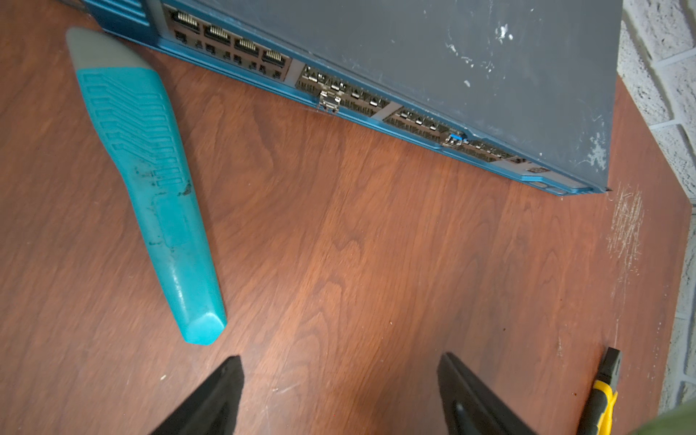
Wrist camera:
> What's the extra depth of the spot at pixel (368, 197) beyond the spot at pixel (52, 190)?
around 2.9 inches
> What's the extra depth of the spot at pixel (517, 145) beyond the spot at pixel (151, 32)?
around 3.0 inches
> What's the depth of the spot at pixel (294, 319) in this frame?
around 6.6 inches
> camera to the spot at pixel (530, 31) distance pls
around 8.0 inches
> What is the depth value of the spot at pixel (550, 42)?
around 8.4 inches
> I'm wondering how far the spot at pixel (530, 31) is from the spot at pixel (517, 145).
around 3.6 inches
